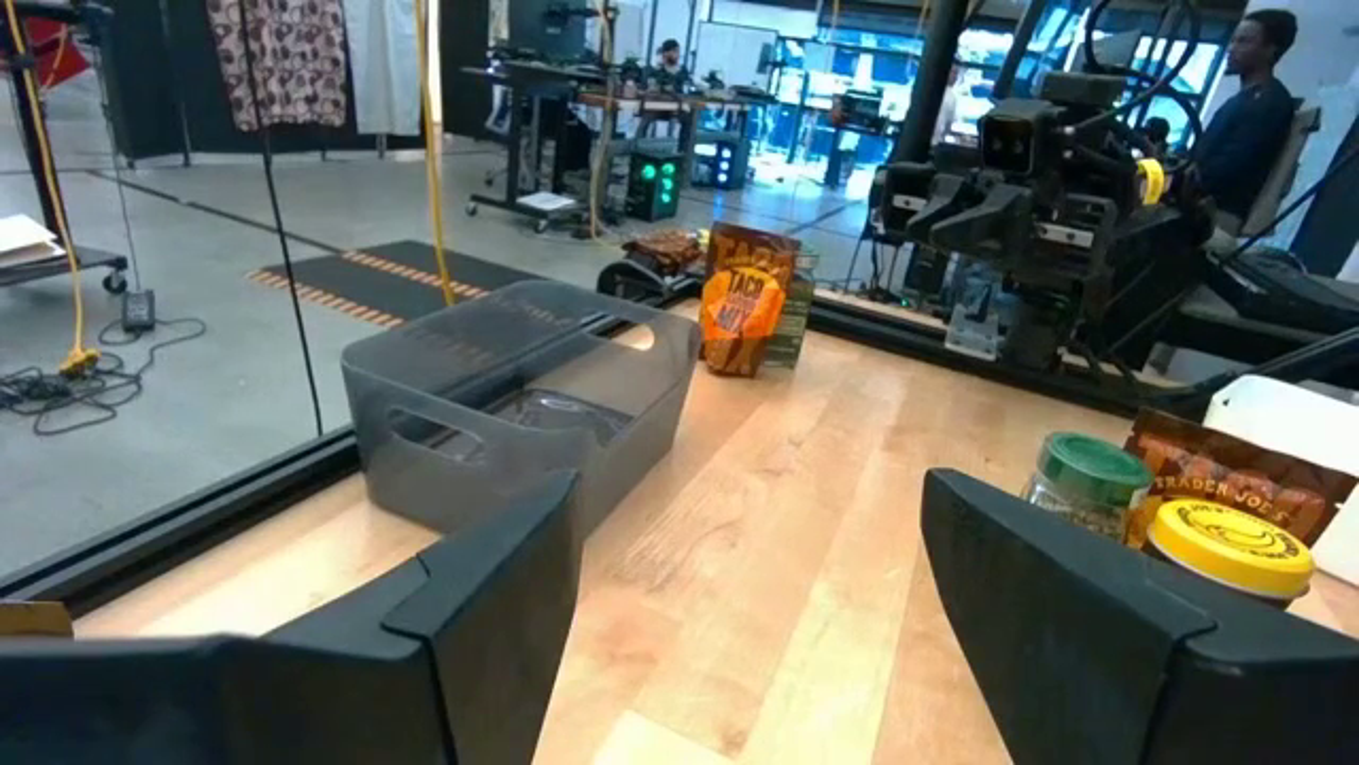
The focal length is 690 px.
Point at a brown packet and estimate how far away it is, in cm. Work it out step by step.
Position in the image: (752, 256)
Endpoints: (722, 372), (757, 229)
Apparent size = sqrt((757 - 722)^2 + (372 - 229)^2) = 147 px
True size ≈ 12.4 cm
Distance = focal length * true size / apparent size = 690 * 12.4 / 147 = 58.2 cm
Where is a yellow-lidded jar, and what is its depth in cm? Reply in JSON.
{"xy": [1205, 538], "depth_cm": 24.9}
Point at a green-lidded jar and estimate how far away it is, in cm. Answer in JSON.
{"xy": [1092, 481], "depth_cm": 28.7}
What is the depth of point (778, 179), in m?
5.44
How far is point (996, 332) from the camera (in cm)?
72.9
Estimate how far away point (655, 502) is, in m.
0.41
